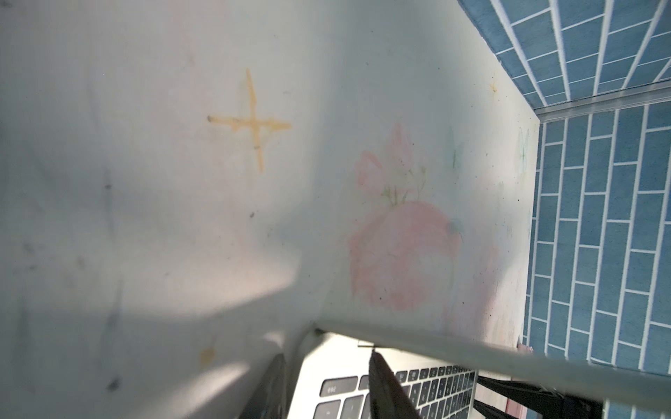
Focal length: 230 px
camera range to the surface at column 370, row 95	12.4 cm.
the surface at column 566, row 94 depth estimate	45.2 cm.
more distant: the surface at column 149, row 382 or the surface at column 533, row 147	The surface at column 533, row 147.
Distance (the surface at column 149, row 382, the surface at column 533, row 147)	68.7 cm.
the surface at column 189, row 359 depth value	7.1 cm.
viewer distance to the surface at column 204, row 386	7.5 cm.
